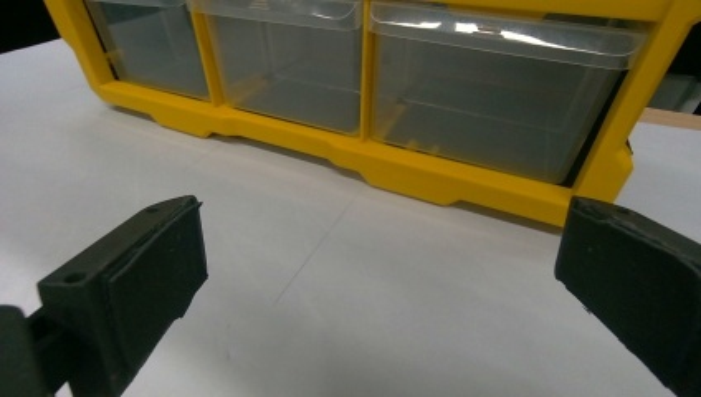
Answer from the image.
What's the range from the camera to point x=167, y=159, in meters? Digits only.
0.260
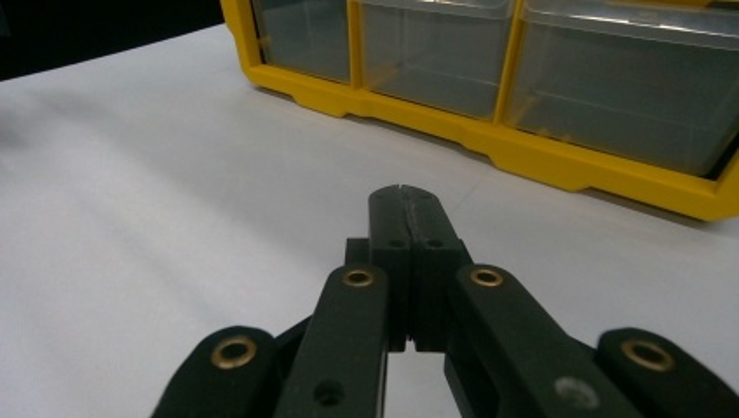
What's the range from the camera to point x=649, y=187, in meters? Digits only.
0.207
